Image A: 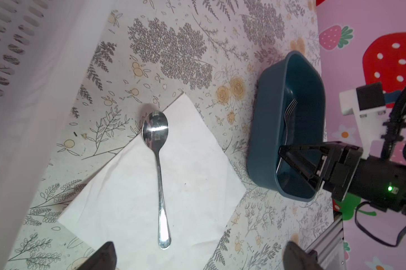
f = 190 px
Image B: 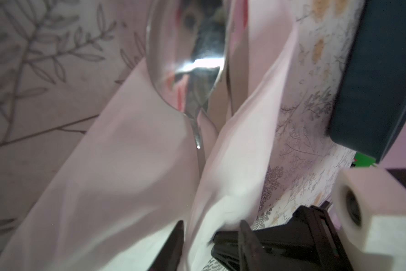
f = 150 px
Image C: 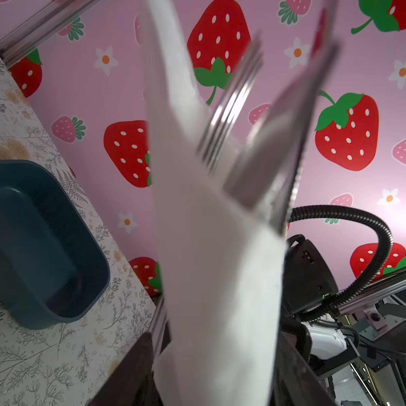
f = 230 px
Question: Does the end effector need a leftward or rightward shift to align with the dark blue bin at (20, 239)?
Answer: left

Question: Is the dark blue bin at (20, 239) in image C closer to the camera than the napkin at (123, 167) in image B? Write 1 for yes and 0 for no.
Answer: 0

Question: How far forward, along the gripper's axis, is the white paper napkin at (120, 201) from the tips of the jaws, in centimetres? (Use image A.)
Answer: 10.4

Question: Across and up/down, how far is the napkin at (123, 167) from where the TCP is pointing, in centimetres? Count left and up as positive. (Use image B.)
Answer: 4.4, 4.2

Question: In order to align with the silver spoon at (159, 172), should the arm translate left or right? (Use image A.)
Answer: left

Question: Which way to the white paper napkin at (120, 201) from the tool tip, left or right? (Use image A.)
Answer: left

